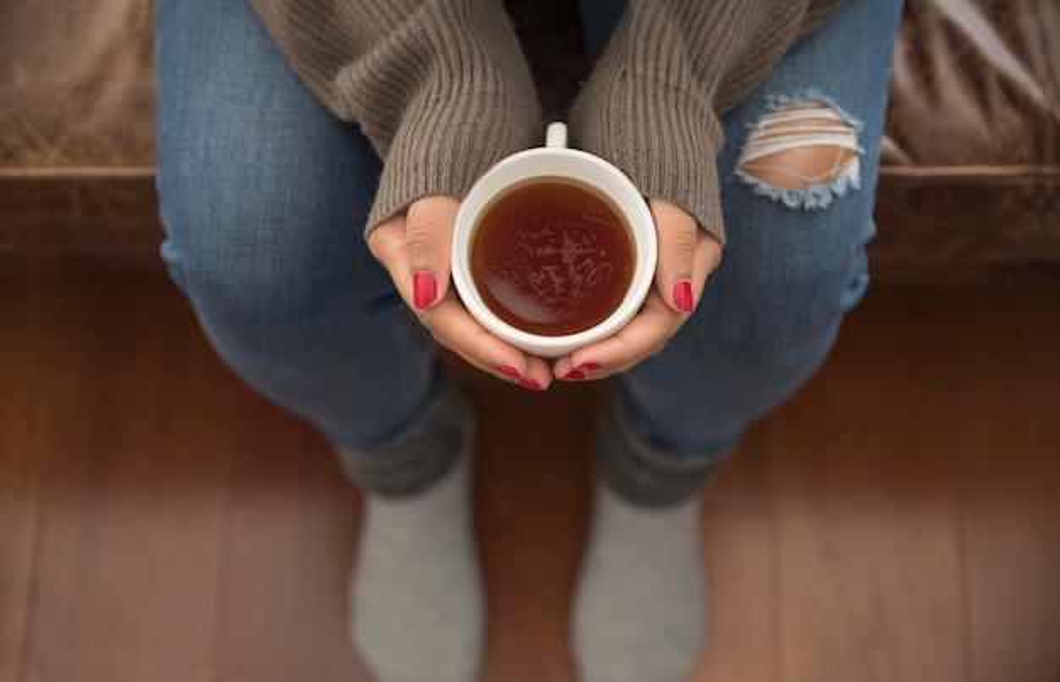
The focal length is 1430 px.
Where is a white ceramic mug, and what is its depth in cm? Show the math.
Pixel: (552, 171)
Opposite edges: (537, 354), (566, 127)
Apparent size = sqrt((566 - 537)^2 + (354 - 127)^2) = 229 px
True size ≈ 10.8 cm
Depth = focal length * true size / apparent size = 1430 * 10.8 / 229 = 67.4 cm
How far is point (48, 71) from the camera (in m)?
0.907
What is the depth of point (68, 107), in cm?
90.7
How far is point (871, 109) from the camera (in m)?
0.804
